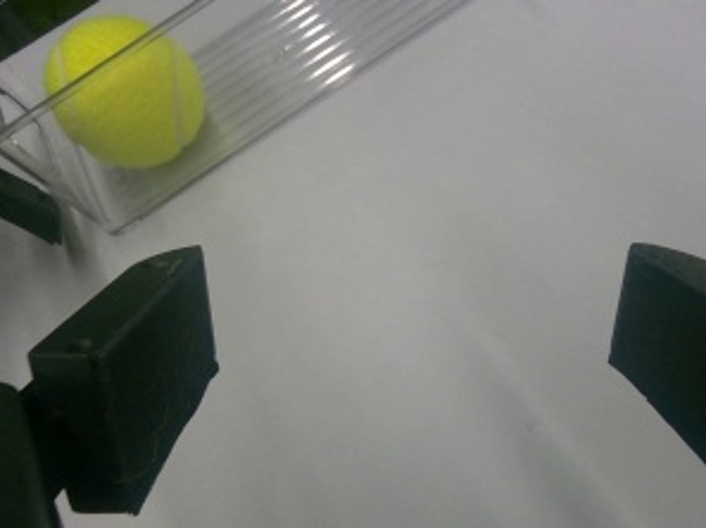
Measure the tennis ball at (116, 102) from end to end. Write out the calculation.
Physical size ≈ 6.0 cm
Edge pixels: (84, 145), (165, 37)
Apparent size = √((165 − 84)² + (145 − 37)²) = 135 px
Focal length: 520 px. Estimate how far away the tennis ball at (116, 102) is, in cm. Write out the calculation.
Depth = focal length × physical size / apparent size = 520 × 6.0 / 135 = 23.1 cm
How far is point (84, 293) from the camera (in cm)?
25.0
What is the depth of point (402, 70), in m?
0.261
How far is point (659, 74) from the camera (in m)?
0.220
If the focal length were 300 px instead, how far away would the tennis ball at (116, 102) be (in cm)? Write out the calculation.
Depth = focal length × physical size / apparent size = 300 × 6.0 / 135 = 13.3 cm
